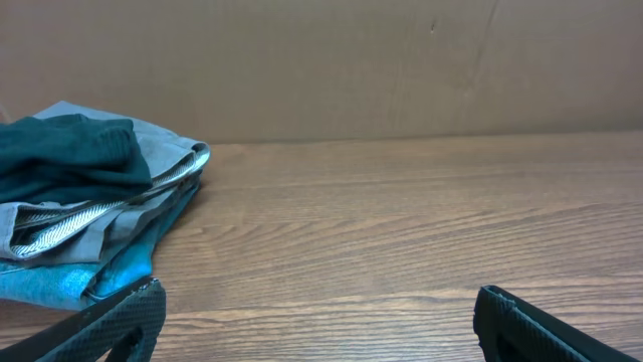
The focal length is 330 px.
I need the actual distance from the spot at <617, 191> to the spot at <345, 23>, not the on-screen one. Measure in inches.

19.0 inches

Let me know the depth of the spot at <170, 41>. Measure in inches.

The camera is 20.0 inches from the spot at <170, 41>.

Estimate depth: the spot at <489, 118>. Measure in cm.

The spot at <489, 118> sits about 65.0 centimetres away.

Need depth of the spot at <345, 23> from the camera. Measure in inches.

About 20.3 inches.

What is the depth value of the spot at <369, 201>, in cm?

It's roughly 44.7 centimetres from the lens.

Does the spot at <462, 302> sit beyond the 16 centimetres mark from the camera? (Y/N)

Y

